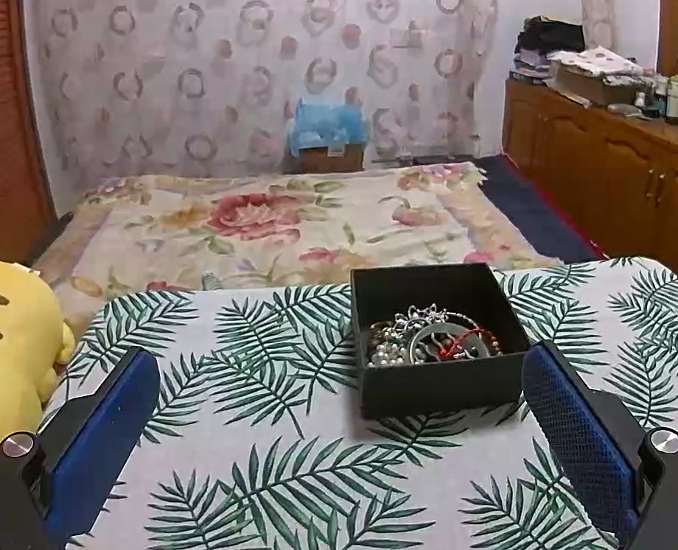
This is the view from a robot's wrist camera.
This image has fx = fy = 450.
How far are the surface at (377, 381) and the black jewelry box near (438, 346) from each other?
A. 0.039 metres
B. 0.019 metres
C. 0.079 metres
C.
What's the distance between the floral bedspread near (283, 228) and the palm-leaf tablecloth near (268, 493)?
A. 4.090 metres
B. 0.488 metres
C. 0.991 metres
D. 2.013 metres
C.
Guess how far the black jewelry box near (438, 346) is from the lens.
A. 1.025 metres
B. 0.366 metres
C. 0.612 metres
B.
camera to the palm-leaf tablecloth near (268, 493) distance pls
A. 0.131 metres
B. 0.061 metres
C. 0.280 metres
C.
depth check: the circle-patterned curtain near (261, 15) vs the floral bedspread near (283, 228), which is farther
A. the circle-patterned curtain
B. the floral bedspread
A.
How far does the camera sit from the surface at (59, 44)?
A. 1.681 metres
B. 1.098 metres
A.
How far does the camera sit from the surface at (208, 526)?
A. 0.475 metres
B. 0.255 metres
B.
